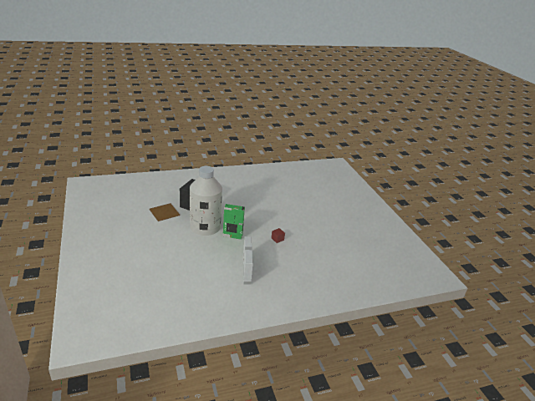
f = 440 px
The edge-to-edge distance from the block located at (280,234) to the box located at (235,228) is 6cm.
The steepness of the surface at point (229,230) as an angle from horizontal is 90 degrees.
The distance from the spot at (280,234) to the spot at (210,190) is 18cm.
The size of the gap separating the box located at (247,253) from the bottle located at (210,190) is 10cm.
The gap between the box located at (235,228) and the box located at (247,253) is 6cm.
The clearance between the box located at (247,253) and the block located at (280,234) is 8cm.
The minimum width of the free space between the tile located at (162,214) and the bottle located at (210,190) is 4cm.
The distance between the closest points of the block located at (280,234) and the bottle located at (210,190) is 12cm.
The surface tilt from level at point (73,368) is 88 degrees.
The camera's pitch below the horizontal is 33 degrees.
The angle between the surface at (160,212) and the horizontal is 0 degrees.
